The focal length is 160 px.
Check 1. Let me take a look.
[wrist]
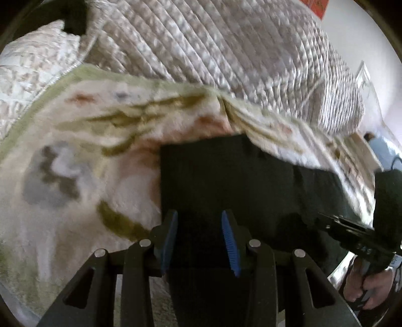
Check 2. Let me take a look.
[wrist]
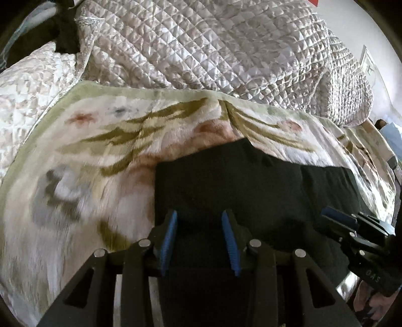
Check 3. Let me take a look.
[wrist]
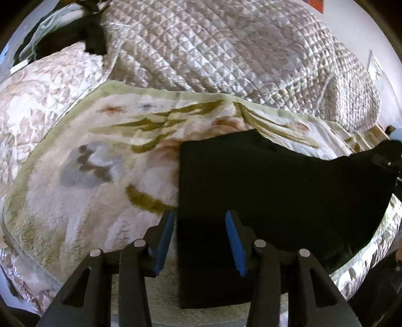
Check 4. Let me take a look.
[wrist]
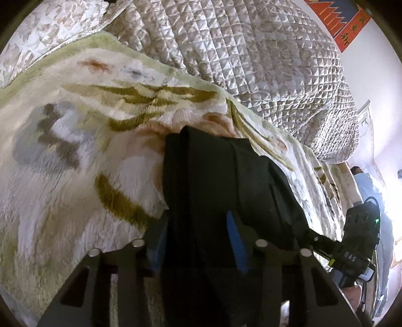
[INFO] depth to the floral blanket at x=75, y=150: 100 millimeters.
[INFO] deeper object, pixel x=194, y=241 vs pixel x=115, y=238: Pixel x=194, y=241.
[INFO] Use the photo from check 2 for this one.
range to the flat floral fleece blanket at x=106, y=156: 178 millimeters.
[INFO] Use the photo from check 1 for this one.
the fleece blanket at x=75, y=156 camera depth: 131 millimeters.
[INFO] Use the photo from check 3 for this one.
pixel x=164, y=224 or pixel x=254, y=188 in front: Pixel x=164, y=224.
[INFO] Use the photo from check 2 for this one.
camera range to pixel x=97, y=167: 163 millimeters.
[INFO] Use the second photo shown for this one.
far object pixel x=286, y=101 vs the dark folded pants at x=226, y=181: Pixel x=286, y=101.
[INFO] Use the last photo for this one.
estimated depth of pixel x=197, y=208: 133 millimeters.
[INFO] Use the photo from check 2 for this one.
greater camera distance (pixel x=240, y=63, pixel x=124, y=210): Pixel x=240, y=63.
